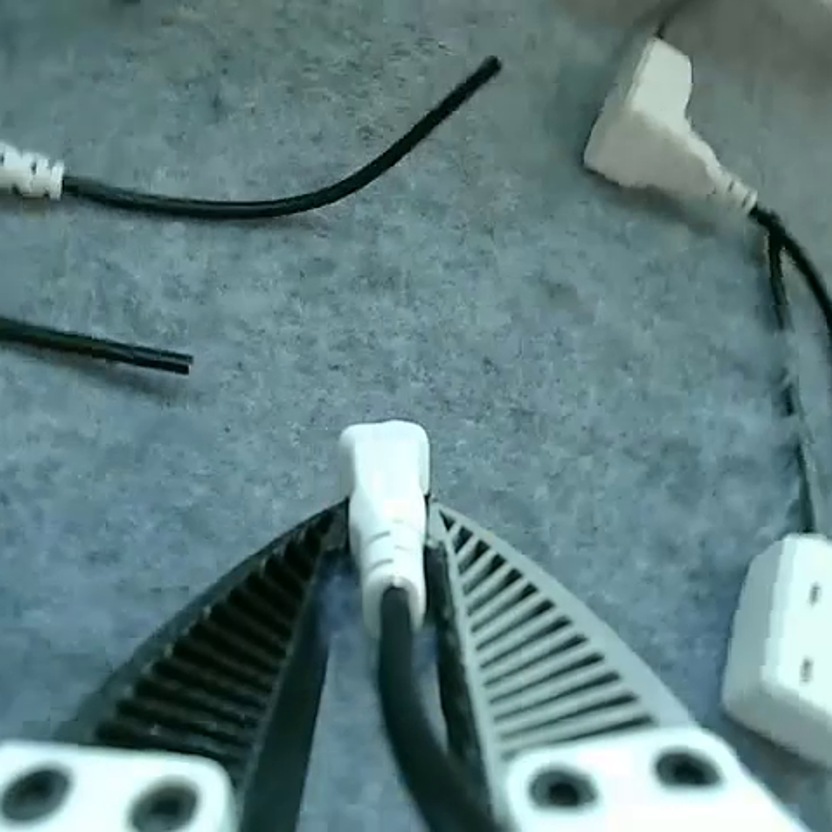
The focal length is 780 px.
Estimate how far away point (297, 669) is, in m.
0.10
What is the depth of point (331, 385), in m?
0.20
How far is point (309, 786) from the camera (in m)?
0.16
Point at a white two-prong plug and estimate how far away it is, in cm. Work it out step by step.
Position in the image: (385, 486)
Edge pixels: (349, 532), (427, 525)
Span in the image = √((427 − 349)² + (532 − 525)²) = 78 px
Actual span ≈ 1.2 cm
Depth = focal length × actual span / span in the image = 780 × 1.2 / 78 = 12.0 cm
